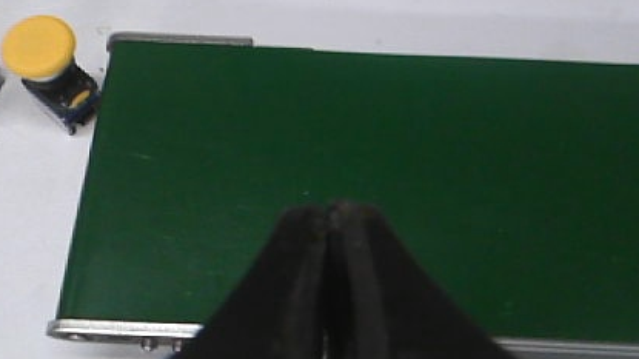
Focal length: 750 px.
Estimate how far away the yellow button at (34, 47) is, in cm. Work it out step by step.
True size ≈ 3.7 cm
Endpoints: (2, 47), (74, 47)
Size in the image = 74 − 2 = 72 px
Distance = focal length × true size ÷ size in the image = 750 × 3.7 ÷ 72 = 38.5 cm
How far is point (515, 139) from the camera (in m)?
0.388
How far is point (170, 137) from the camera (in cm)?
38.3
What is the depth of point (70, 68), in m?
0.410
